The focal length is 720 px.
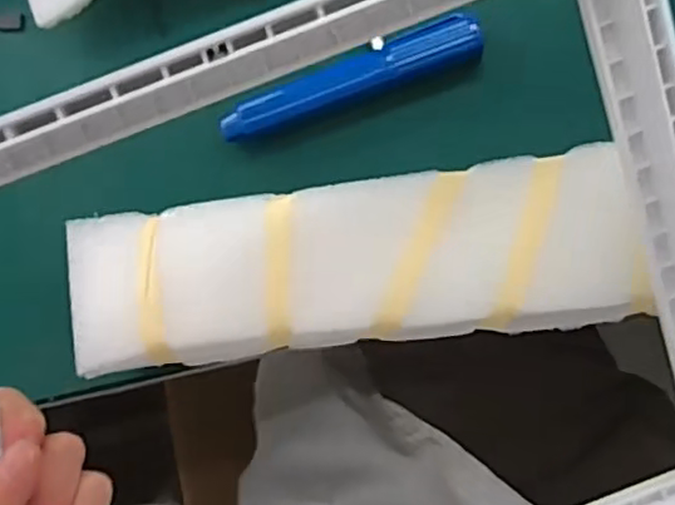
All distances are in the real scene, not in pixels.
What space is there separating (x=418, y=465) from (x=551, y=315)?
19.0 cm

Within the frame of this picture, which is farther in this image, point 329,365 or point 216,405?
point 216,405

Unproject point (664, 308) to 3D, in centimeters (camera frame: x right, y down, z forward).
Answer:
(14.5, 2.6, 32.1)

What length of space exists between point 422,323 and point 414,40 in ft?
0.490

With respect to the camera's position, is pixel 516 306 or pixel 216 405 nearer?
pixel 516 306

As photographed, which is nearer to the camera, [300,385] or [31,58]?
[31,58]

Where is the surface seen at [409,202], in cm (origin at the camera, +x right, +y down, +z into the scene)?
(3.5, -2.3, 35.1)

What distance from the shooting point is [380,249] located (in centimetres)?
35.1

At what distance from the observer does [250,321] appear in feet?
1.149

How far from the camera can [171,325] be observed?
1.161 feet

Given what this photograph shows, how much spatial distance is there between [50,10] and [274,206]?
0.170 meters

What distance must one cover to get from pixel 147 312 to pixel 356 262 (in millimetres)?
107

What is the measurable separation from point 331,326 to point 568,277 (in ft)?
0.372

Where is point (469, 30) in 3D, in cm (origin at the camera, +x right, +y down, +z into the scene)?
(6.7, -11.2, 38.2)

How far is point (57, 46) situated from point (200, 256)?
17.0 centimetres

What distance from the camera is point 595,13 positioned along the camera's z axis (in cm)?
29.6

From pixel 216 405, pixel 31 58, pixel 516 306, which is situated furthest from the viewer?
pixel 216 405

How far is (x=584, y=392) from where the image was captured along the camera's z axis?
1.764 feet

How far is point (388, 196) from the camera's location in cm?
35.4

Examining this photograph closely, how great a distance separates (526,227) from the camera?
0.339m

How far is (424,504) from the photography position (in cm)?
47.6

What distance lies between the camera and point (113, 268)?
0.365 meters

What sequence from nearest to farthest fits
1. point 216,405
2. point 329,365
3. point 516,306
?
point 516,306 → point 329,365 → point 216,405
